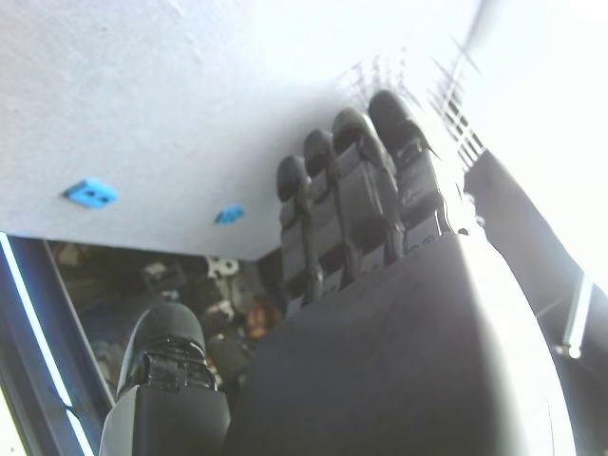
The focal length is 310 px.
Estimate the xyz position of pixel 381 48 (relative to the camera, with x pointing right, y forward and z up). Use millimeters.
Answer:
(69, 385, 239)

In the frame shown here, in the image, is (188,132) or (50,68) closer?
(50,68)

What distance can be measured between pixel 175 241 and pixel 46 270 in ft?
0.841

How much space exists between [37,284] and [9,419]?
225mm

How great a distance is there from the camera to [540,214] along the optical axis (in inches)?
24.84

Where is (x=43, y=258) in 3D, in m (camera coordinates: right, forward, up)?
(-0.529, 0.578, -0.030)

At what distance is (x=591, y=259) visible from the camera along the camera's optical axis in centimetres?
57.7

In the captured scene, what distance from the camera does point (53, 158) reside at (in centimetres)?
26.8

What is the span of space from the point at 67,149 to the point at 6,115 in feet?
0.181

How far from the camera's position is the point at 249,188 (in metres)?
0.520

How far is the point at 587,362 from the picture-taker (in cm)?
64.2

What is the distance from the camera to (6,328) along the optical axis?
450 millimetres

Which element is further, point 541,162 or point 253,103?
point 541,162

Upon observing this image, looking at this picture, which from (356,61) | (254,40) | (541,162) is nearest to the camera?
(254,40)

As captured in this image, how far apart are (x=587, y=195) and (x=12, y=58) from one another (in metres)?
0.720

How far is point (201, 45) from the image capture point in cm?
25.4

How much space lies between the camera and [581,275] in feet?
1.963

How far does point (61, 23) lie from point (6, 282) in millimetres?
492

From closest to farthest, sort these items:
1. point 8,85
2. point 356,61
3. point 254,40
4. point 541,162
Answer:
point 8,85, point 254,40, point 356,61, point 541,162

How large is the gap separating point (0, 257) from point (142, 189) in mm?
339

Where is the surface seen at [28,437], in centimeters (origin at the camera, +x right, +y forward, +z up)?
(-39.9, 40.6, -26.3)

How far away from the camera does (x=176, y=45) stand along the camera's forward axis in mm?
241

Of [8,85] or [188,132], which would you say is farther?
[188,132]
